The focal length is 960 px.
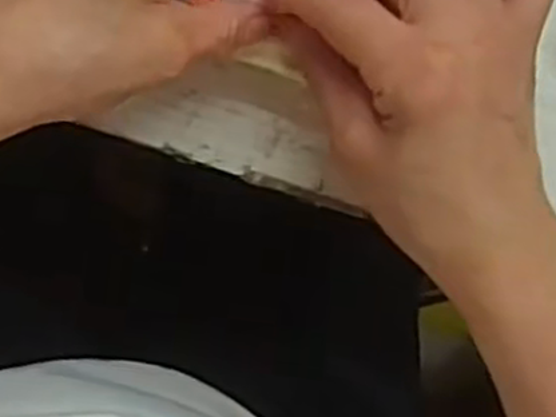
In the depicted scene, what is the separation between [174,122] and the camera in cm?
35.1

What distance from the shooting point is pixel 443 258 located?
29.7cm

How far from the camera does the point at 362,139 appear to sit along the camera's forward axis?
0.967 ft

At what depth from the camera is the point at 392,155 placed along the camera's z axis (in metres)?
0.29

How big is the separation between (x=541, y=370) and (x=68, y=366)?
0.23 meters

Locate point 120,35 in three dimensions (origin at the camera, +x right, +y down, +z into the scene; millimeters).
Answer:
(-45, -49, 271)

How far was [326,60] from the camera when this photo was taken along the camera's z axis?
310 mm

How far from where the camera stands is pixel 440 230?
29.3 cm

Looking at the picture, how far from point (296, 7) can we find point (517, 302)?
0.12m

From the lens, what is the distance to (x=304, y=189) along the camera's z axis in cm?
36.3

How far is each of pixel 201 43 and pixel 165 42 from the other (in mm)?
15

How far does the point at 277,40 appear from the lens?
13.09 inches

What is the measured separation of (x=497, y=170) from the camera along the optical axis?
0.967 feet

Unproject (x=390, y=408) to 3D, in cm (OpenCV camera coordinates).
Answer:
(7.0, 12.5, 61.0)

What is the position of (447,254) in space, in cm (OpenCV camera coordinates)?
(5.1, 1.4, 29.5)
